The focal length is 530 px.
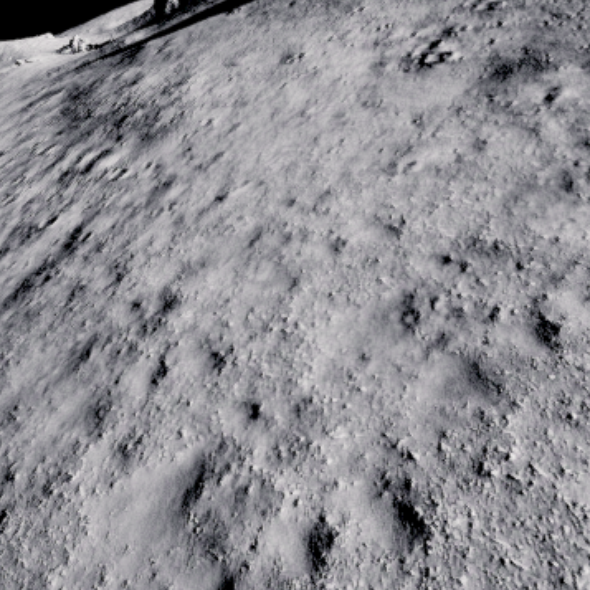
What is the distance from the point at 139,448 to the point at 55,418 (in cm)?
194

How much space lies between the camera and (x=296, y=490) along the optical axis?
6.21 metres

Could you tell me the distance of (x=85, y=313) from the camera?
10.7m

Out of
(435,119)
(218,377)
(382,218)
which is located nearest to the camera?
(218,377)

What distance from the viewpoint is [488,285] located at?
833 centimetres

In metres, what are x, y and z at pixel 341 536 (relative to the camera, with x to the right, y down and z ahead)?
(0.50, 2.68, 5.59)

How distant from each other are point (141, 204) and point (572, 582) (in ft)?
41.0

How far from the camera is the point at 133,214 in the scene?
13.7 m

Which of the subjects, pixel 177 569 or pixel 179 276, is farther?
pixel 179 276

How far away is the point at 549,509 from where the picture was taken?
209 inches

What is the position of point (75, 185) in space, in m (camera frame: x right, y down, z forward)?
(-6.80, -3.26, 16.41)

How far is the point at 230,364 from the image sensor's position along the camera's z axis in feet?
27.3

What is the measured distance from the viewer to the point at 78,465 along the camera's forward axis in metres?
7.37

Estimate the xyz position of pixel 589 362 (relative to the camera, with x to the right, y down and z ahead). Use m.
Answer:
(3.61, 0.88, 6.68)

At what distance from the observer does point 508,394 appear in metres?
6.59

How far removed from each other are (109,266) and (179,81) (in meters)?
13.0

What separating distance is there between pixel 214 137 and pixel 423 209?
8236 mm

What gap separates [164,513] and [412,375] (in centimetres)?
375

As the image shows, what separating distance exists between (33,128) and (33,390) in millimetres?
18004

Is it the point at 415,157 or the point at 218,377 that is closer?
the point at 218,377

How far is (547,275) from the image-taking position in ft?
26.8

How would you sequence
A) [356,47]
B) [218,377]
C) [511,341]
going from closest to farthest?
1. [511,341]
2. [218,377]
3. [356,47]

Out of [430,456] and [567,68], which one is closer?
[430,456]
